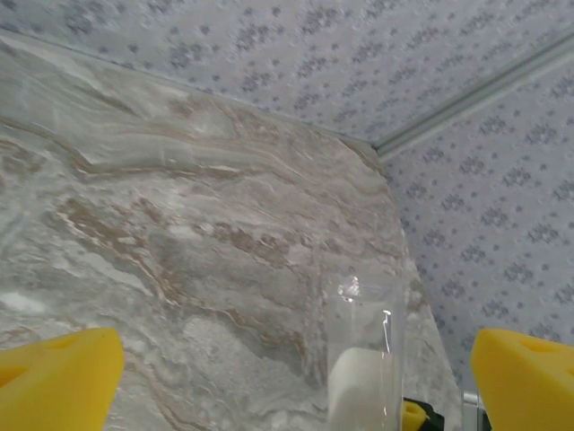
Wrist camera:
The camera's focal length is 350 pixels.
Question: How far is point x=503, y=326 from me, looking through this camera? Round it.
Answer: It's about 69 cm away.

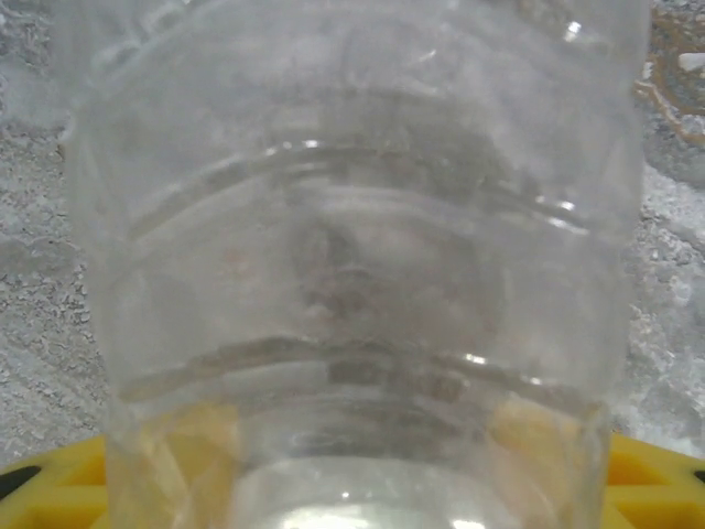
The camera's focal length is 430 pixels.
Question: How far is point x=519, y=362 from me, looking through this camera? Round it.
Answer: It's about 10 cm away.

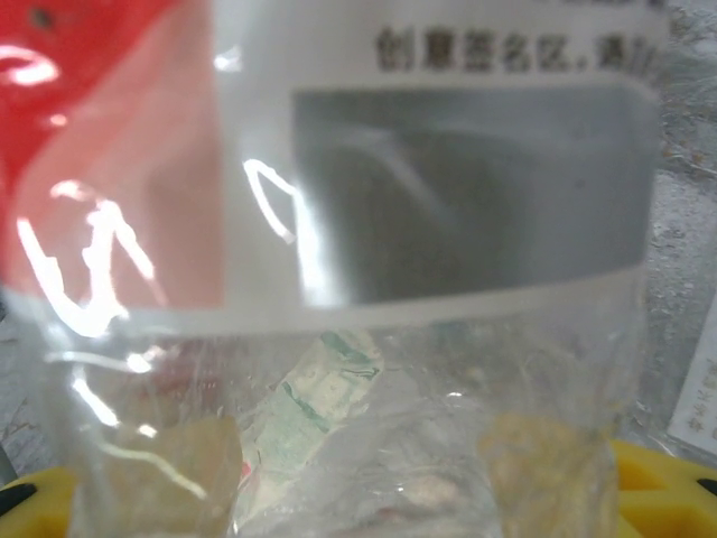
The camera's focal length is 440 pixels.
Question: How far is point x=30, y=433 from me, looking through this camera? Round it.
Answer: It's about 40 cm away.

